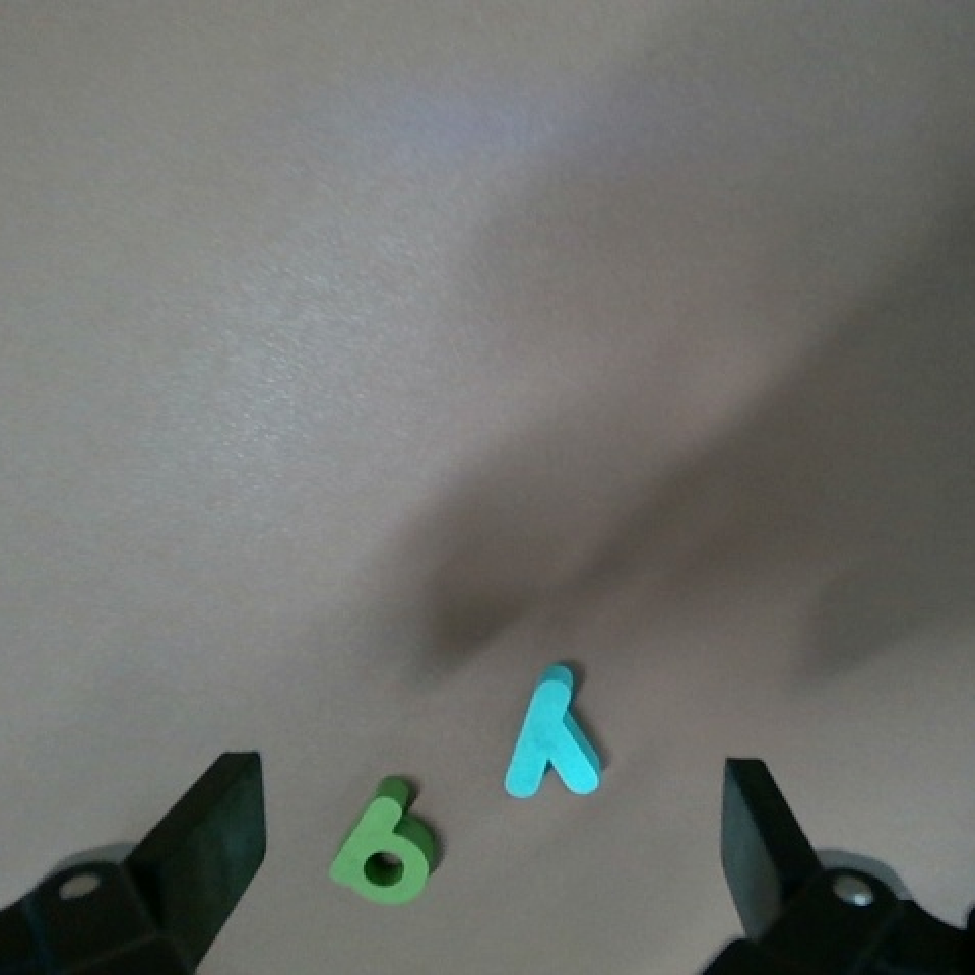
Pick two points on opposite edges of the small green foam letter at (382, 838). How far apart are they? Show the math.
True size: about 2.2 cm
Endpoints: (356, 824), (430, 866)
Apparent size = sqrt((430 - 356)^2 + (866 - 824)^2) = 85 px
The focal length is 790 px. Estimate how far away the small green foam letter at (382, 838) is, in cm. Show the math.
Depth = focal length * true size / apparent size = 790 * 2.2 / 85 = 20.4 cm
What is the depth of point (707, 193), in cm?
16.2
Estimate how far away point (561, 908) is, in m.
0.216
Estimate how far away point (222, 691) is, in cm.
20.4
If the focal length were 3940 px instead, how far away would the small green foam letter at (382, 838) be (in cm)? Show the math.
Depth = focal length * true size / apparent size = 3940 * 2.2 / 85 = 102.0 cm
